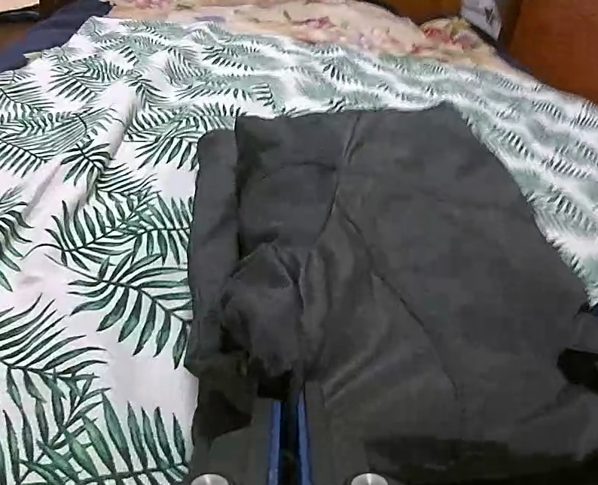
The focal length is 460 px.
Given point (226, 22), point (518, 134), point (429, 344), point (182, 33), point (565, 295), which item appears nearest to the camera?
point (429, 344)

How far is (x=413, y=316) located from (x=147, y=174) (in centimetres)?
27.9

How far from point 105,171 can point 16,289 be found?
167mm

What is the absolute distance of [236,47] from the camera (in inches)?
31.84

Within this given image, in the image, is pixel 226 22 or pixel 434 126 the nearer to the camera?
pixel 434 126

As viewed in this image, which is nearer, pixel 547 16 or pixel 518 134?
pixel 518 134

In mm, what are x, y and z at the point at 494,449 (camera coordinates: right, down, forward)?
(68, 70, 138)

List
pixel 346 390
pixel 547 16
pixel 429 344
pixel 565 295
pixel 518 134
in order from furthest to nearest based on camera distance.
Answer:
pixel 547 16, pixel 518 134, pixel 565 295, pixel 429 344, pixel 346 390

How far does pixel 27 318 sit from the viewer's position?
22.3 centimetres

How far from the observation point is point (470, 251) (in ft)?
0.715

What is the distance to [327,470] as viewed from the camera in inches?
3.07

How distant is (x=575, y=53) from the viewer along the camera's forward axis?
4.101 feet

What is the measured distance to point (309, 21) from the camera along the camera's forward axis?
1.328 meters

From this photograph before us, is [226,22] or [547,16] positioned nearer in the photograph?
[226,22]

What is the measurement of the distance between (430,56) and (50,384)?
1217 millimetres

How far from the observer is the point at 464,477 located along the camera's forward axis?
0.465 ft

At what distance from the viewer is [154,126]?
18.33 inches

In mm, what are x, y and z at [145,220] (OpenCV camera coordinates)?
(-109, -17, 319)

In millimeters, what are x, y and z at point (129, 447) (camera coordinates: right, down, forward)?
(-69, 83, 167)

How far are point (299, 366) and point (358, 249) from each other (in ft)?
0.258

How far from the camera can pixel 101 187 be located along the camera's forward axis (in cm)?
36.1

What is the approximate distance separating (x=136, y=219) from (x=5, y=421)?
18.3 centimetres

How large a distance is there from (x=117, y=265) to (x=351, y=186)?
0.156m
